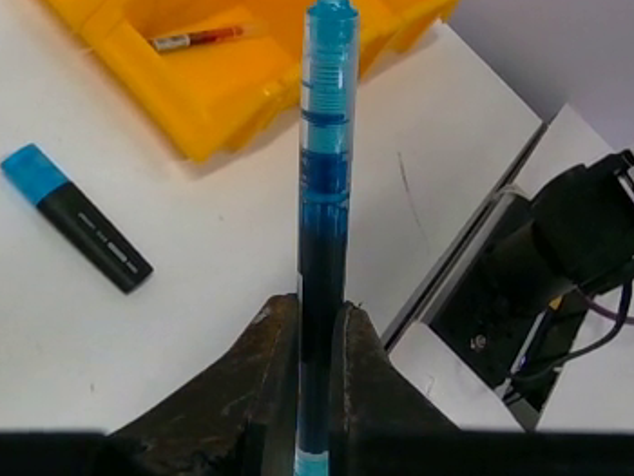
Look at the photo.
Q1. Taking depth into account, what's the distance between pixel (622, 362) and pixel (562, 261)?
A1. approx. 7.1 in

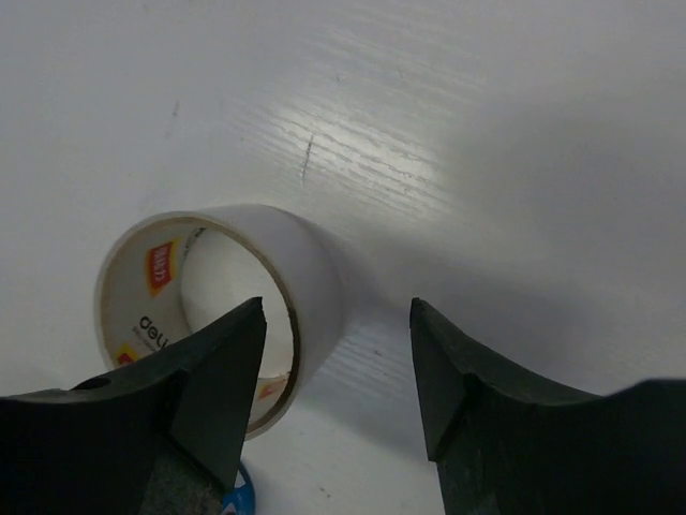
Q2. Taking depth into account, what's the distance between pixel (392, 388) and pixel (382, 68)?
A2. approx. 5.0 in

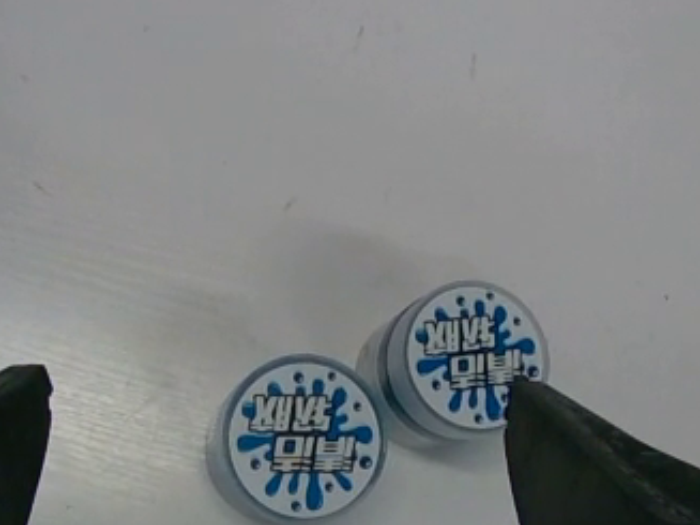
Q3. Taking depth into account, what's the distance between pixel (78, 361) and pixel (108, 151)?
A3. approx. 4.0 in

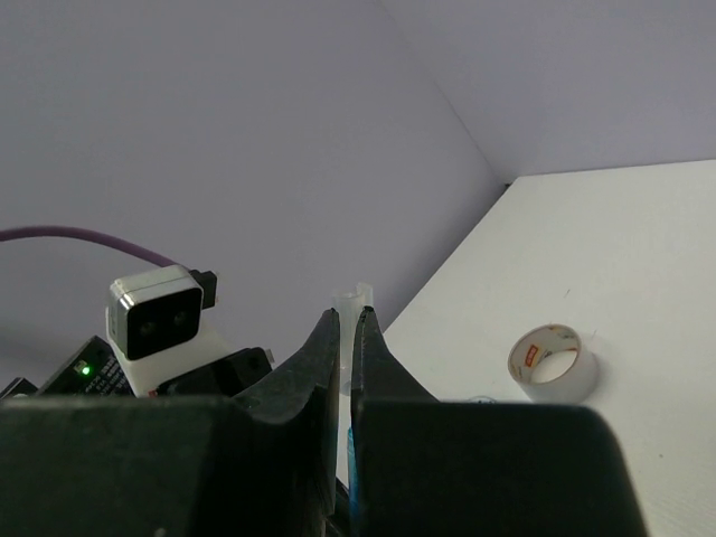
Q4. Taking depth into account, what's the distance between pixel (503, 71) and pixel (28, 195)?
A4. approx. 29.0 in

